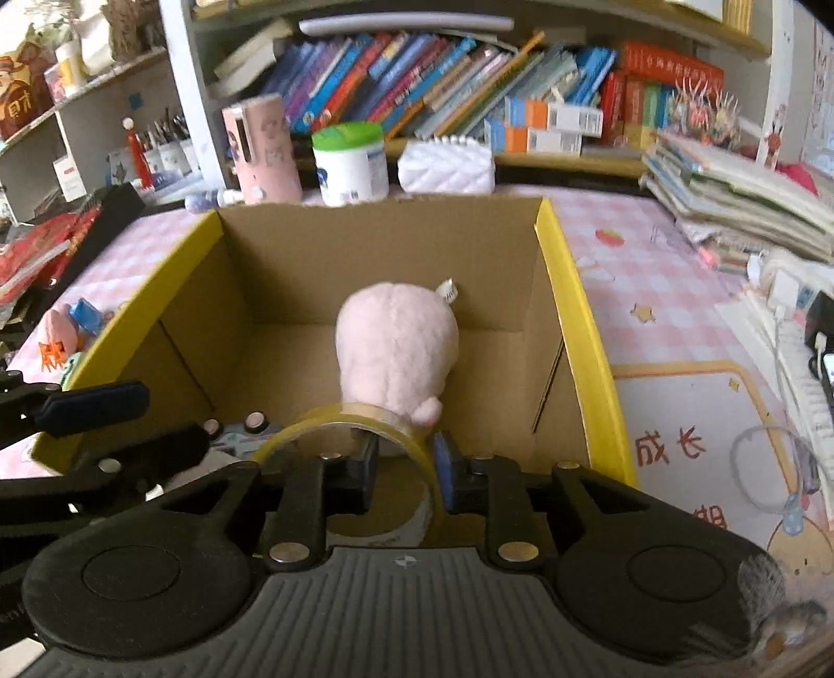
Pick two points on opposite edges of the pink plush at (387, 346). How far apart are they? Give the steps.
Physical size ~ 7.3 cm
Opposite edges: (336, 332), (452, 365)
Size in the image = sqrt((452 - 336)**2 + (365 - 332)**2) = 121 px
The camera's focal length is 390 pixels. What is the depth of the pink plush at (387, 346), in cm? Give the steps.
Distance = focal length * physical size / size in the image = 390 * 7.3 / 121 = 23.5 cm
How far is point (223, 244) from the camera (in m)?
0.270
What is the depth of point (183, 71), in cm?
40.8
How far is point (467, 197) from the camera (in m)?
0.232
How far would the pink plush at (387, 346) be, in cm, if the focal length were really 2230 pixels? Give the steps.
Distance = focal length * physical size / size in the image = 2230 * 7.3 / 121 = 134.5 cm
